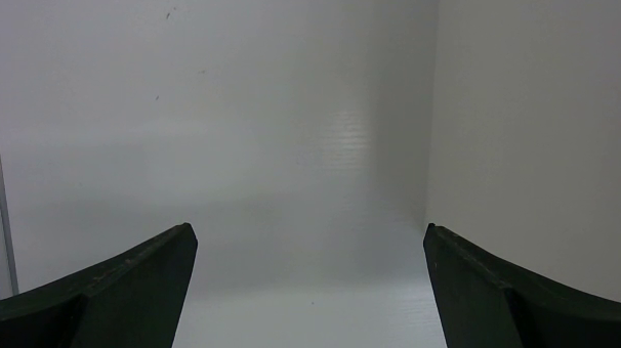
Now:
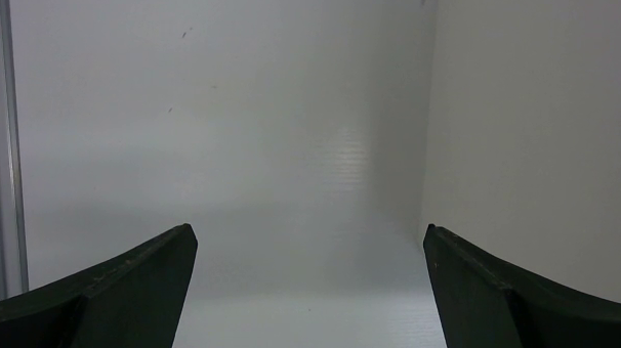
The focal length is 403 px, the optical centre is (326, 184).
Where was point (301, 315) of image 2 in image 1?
[303, 308]
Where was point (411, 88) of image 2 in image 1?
[413, 66]
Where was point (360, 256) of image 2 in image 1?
[363, 245]
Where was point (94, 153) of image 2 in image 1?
[79, 145]
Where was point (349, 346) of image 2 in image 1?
[354, 338]
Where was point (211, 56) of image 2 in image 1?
[198, 38]
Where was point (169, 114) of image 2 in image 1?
[156, 101]
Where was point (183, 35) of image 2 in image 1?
[168, 16]
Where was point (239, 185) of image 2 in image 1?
[233, 175]
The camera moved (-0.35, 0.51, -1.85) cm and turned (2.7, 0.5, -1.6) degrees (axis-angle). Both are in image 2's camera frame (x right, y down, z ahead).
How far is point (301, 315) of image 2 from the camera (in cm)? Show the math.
Match in image 1: (303, 308)
Lens distortion: small
Without the rotation = (303, 308) rotated by (-2.7, -0.5, 1.6) degrees = (295, 328)
Shift in y = 328 - 315 = 13 px
Pixels from centre = 328 - 184 = 144 px
Depth = (focal length * move down - pixels from centre * move ahead) / shift = (403 * 0.51 - 144 * (-1.85)) / 13 = (205.53 - (-266.4)) / 13 = 471.93 / 13 = 36.3 cm
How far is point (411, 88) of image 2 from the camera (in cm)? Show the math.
Match in image 1: (413, 66)
Lens distortion: small
Without the rotation = (413, 66) rotated by (-2.7, -0.5, 1.6) degrees = (411, 89)
Shift in y = 89 - 88 = 1 px, too small to triangulate
Depth by eye ~ 35.7 cm
